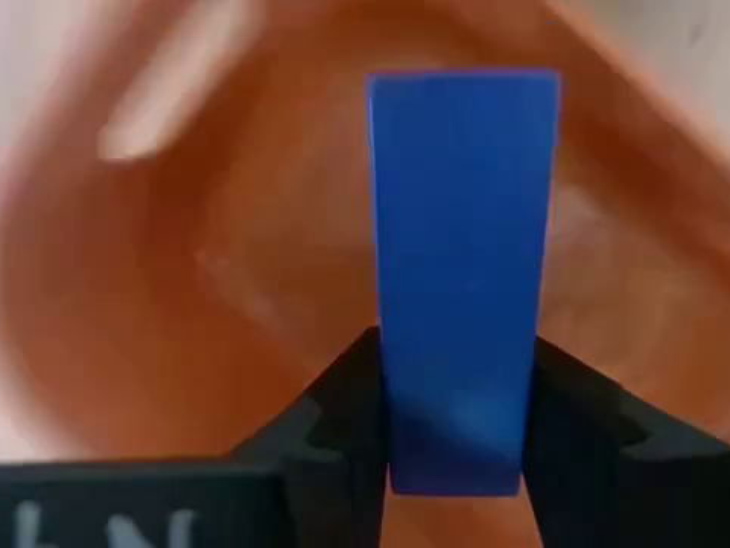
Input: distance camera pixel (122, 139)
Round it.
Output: Its depth is about 5 inches.
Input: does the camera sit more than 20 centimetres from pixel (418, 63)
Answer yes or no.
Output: no
